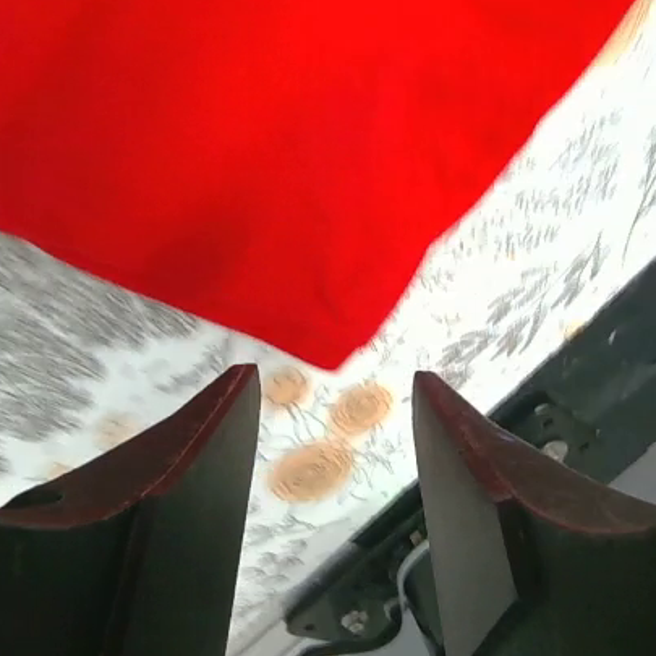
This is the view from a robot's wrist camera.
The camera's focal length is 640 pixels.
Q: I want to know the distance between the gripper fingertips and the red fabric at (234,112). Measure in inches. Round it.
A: 3 in
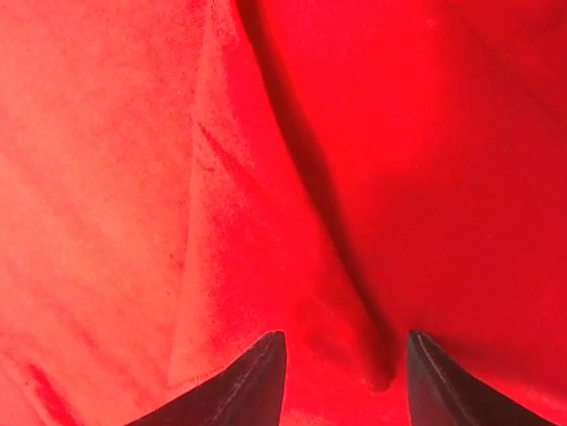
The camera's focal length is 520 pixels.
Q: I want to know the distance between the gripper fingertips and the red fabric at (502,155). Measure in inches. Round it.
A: 3 in
